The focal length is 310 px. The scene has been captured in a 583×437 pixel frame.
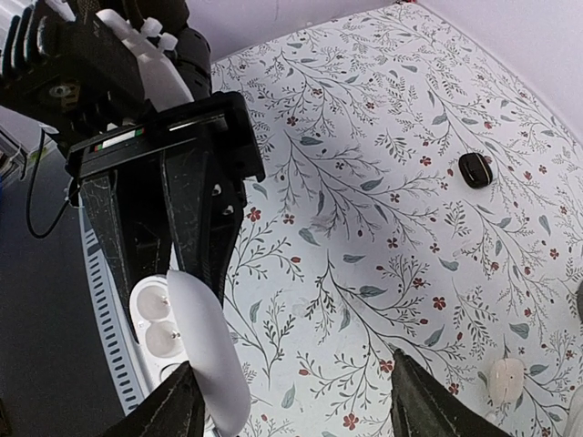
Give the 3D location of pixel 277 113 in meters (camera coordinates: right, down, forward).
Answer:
(-0.024, -0.163, 0.472)

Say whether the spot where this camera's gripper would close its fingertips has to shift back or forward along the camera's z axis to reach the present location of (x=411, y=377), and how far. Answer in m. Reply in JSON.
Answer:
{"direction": "back", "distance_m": 0.018}

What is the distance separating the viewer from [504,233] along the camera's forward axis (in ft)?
1.147

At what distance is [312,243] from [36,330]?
0.460 m

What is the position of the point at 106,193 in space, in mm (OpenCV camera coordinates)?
(-82, -10, 120)

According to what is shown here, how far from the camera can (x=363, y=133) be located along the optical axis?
43.8 cm

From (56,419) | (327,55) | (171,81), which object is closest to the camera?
(171,81)

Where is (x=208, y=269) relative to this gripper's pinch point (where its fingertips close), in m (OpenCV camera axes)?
(-0.036, -0.031, 0.030)

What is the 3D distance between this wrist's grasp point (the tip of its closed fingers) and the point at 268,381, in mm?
257

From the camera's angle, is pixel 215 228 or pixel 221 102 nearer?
pixel 221 102

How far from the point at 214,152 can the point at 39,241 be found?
51.7cm

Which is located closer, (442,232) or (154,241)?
(154,241)

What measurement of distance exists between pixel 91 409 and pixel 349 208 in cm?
44.8

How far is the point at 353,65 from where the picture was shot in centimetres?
50.8

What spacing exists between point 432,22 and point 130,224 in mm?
733

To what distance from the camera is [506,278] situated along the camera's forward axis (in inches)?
12.82

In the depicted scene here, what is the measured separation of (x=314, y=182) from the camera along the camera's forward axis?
0.411 m

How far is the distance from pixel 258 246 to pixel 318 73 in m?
0.325

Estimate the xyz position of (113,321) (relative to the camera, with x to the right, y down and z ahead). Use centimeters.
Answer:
(-24.2, 14.2, 35.6)

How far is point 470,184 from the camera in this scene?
0.378m

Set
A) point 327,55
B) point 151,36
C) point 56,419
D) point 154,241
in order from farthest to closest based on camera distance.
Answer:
1. point 327,55
2. point 56,419
3. point 154,241
4. point 151,36

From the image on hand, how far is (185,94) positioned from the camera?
0.133 metres

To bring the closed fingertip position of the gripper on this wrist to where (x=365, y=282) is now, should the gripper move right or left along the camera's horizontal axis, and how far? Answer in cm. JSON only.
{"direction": "right", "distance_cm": 8.3}

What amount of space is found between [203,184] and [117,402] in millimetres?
369

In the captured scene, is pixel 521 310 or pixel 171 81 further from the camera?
pixel 521 310

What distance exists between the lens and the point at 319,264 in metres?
0.364

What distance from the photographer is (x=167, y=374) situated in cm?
9.9
